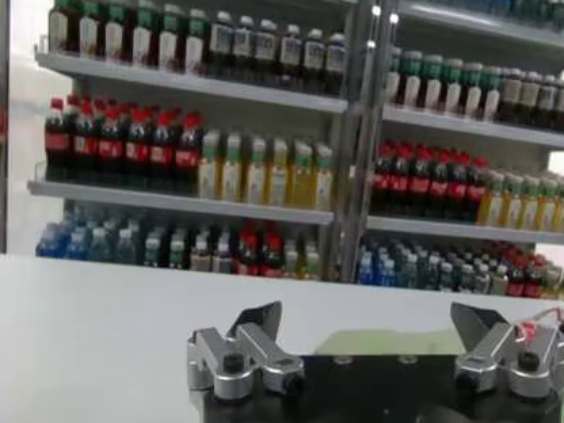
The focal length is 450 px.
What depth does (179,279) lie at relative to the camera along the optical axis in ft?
1.934

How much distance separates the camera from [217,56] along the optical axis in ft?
4.500

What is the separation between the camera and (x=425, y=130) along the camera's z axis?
5.623ft

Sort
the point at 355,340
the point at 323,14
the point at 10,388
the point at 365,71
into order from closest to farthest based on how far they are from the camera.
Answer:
the point at 10,388 → the point at 355,340 → the point at 365,71 → the point at 323,14

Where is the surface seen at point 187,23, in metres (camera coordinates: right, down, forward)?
(-0.275, -0.557, 1.363)

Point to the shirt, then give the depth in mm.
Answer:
(366, 342), 487 mm

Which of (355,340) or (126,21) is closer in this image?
(355,340)

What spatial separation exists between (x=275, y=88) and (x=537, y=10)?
0.950 meters

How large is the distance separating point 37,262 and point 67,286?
0.270ft

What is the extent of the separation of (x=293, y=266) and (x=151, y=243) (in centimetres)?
44.1

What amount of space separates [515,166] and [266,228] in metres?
1.109

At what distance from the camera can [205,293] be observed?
564 millimetres

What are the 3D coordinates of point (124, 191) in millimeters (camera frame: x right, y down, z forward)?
(-447, -57, 1350)

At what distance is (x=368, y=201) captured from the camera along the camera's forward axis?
4.314 ft

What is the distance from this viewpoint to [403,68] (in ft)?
4.697

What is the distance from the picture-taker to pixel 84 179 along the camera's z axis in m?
1.382

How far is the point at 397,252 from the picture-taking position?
1577mm

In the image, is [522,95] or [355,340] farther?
[522,95]
